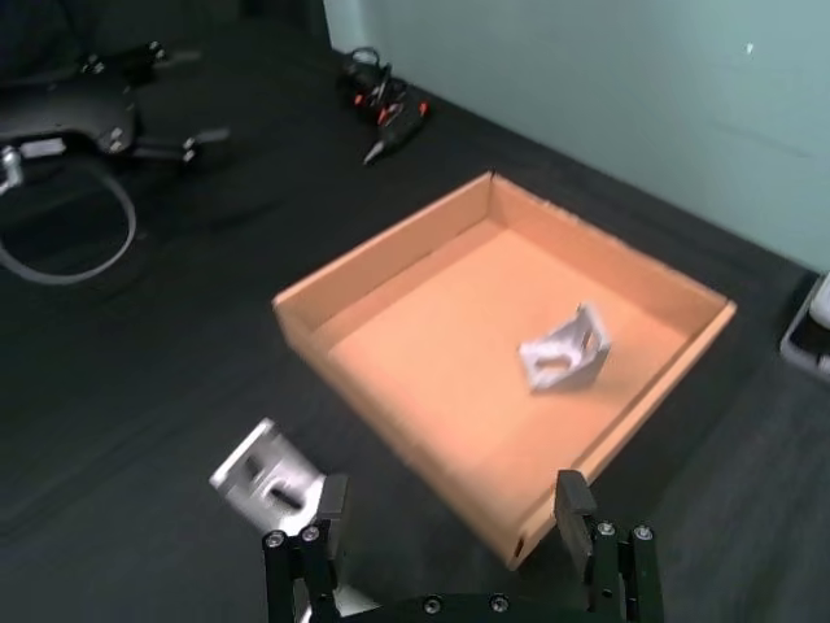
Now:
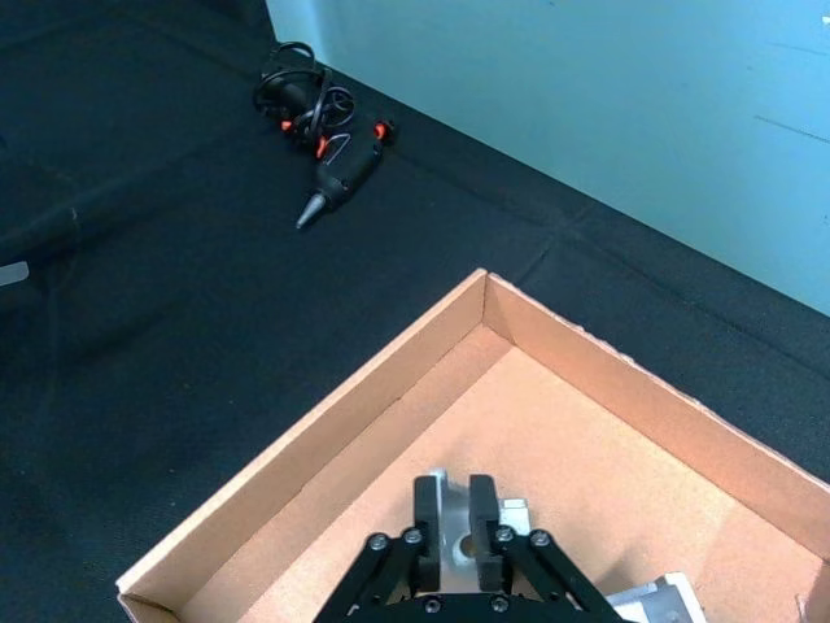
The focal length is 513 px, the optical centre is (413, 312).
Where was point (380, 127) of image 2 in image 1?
[424, 105]
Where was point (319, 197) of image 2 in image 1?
[380, 143]
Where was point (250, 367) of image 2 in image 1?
[334, 235]
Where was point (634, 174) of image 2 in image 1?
[620, 173]
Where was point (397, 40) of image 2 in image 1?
[433, 67]
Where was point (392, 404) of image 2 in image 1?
[426, 255]
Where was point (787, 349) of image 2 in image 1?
[689, 242]
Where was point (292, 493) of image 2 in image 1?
[363, 291]
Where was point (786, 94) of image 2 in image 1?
[727, 105]
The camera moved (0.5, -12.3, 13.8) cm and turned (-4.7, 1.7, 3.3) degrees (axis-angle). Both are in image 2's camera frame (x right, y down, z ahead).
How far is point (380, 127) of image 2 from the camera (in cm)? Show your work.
Match in image 1: (424, 105)
Lens distortion: small
With the camera's turn undone = (424, 105) rotated by (4.7, -1.7, -3.3) degrees = (395, 54)
Disparity in y = 54 − 127 = -73 px
Pixels from centre = 54 − 312 = -258 px
Depth = (focal length × move down − pixels from centre × move ahead) / disparity = (513 × (-12.3) − (-258) × 13.8) / (-73) = (-6309.9 − (-3560.4)) / (-73) = -2749.5 / (-73) = 37.7 cm
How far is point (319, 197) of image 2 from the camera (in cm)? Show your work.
Match in image 1: (380, 143)
Lens distortion: small
With the camera's turn undone = (380, 143) rotated by (4.7, -1.7, -3.3) degrees = (352, 97)
Disparity in y = 97 − 197 = -100 px
Pixels from centre = 97 − 312 = -215 px
Depth = (focal length × move down − pixels from centre × move ahead) / disparity = (513 × (-12.3) − (-215) × 13.8) / (-100) = (-6309.9 − (-2967)) / (-100) = -3342.9 / (-100) = 33.4 cm
